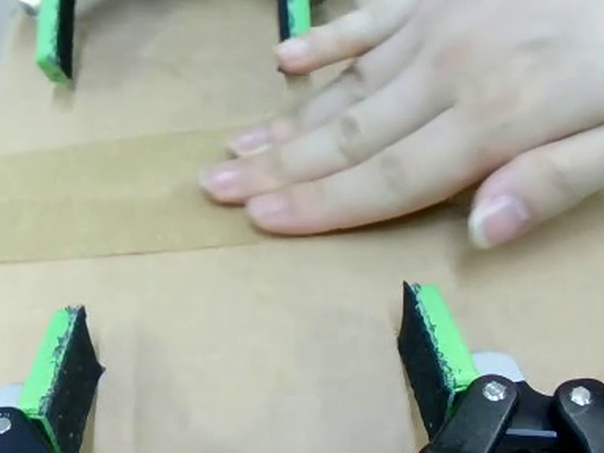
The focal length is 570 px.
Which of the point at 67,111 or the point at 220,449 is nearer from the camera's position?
the point at 220,449

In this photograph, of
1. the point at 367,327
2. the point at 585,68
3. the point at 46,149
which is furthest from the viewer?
the point at 46,149

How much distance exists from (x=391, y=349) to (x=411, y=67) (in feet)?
0.27

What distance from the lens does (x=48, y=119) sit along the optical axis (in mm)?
204

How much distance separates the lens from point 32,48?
228 millimetres

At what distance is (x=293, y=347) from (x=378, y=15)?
11.3 centimetres

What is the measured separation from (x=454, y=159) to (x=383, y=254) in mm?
38

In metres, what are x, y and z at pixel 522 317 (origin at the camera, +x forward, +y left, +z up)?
(0.162, -0.066, -0.027)

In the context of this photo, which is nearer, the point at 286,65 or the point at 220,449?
the point at 220,449

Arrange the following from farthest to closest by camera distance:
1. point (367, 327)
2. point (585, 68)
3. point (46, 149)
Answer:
1. point (46, 149)
2. point (367, 327)
3. point (585, 68)

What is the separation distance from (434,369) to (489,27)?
0.09 m

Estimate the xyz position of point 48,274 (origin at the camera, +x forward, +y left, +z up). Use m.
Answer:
(0.170, 0.079, -0.016)

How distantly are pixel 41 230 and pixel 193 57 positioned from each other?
94 millimetres

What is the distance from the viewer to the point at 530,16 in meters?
0.14

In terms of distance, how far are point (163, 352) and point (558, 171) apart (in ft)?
0.39

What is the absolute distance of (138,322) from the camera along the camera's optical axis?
162 mm

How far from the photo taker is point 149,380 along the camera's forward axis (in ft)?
0.50

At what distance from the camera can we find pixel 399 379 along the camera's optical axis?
0.15 meters

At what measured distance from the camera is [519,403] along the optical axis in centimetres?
10.2

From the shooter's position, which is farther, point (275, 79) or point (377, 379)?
point (275, 79)

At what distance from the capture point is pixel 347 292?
170mm

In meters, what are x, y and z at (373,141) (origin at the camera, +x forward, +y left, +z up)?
(0.169, -0.022, 0.025)

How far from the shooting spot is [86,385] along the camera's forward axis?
13.7 centimetres
